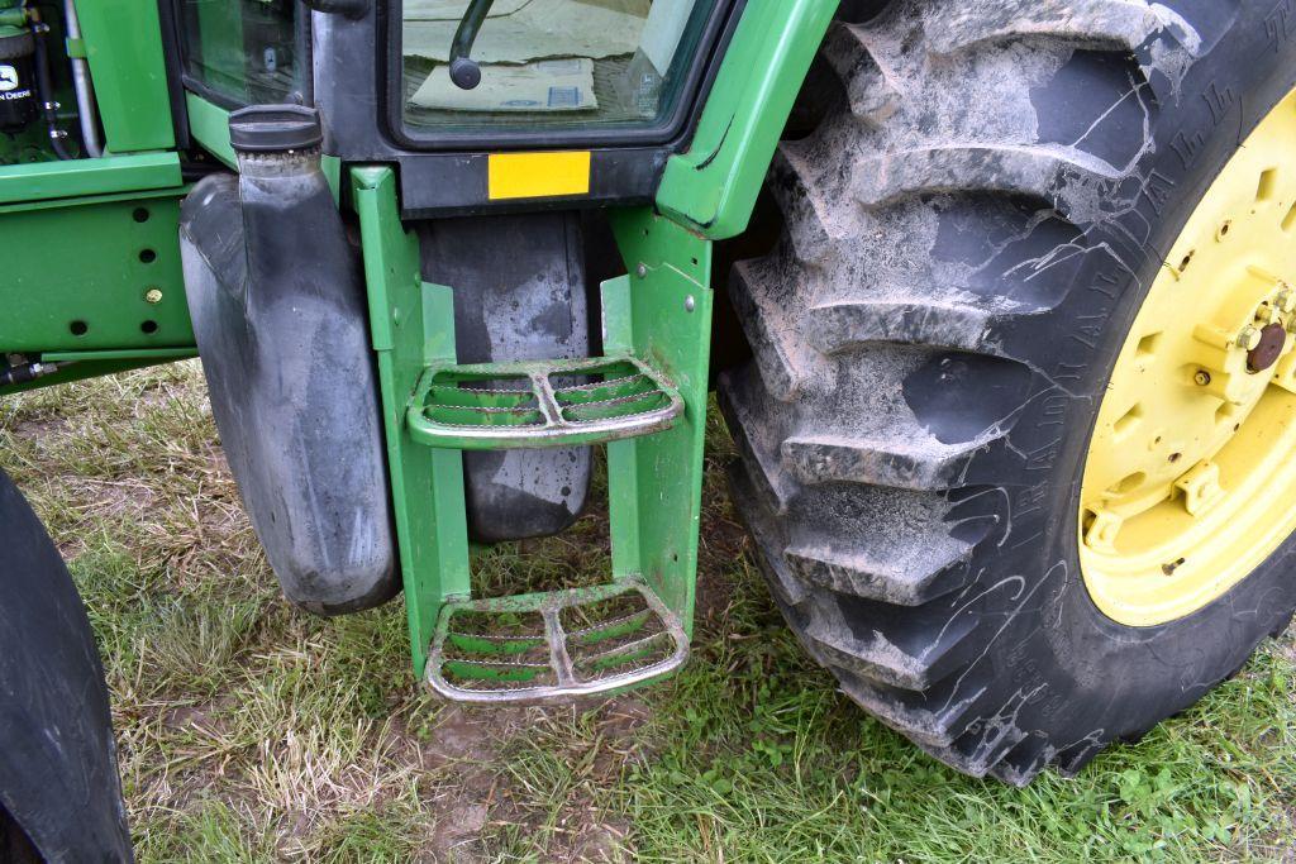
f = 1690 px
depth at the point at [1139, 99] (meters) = 1.77
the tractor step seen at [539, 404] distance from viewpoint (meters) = 1.94
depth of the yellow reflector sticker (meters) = 1.91
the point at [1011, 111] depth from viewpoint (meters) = 1.76
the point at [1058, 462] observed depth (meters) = 1.93
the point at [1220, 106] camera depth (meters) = 1.82
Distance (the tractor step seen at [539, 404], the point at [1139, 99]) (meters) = 0.73
